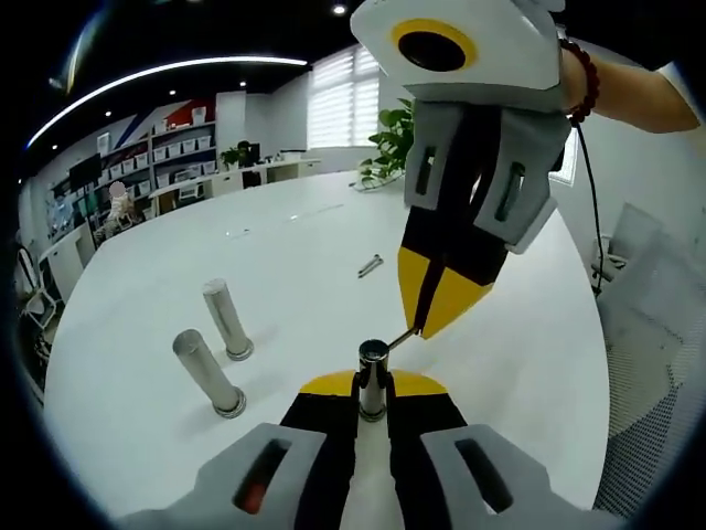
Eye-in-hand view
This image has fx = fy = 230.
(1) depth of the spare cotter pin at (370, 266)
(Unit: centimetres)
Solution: 30 cm
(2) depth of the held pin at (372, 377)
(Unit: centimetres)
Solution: 11 cm
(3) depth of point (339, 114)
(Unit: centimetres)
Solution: 317 cm
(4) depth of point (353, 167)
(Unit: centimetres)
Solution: 335 cm
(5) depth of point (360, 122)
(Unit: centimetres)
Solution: 297 cm
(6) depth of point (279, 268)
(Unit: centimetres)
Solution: 29 cm
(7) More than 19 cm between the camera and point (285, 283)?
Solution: yes
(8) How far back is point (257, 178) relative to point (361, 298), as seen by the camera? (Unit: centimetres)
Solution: 331 cm
